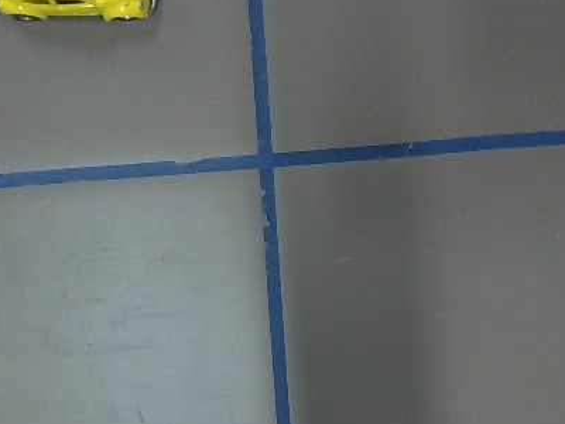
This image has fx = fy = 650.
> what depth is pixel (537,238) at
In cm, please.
~47.8 cm
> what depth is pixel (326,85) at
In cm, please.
~46.3 cm
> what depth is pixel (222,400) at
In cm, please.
~48.0 cm
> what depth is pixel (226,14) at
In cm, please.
~45.8 cm
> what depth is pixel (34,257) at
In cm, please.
~46.6 cm
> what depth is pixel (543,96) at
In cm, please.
~47.0 cm
